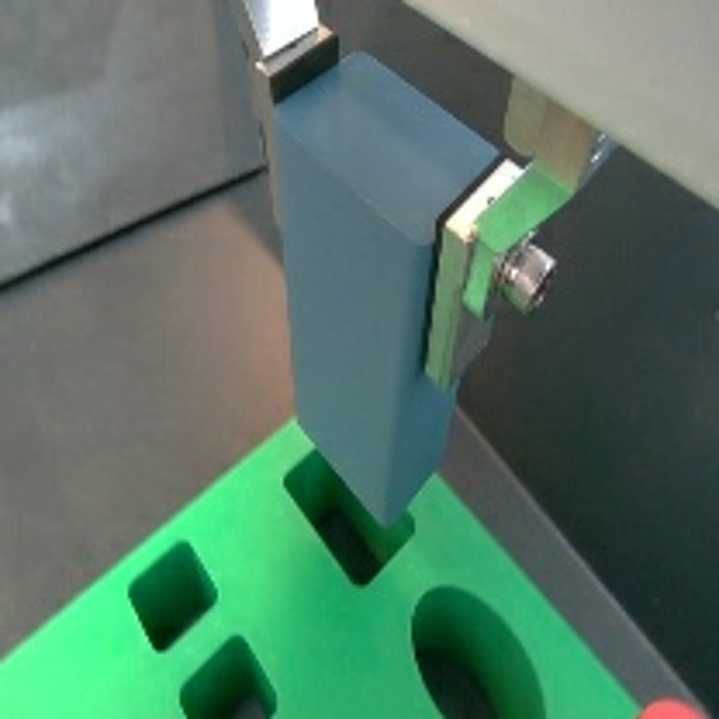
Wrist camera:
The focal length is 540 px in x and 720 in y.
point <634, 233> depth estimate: 24 cm
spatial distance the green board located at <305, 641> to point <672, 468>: 17 cm
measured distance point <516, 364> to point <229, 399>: 17 cm
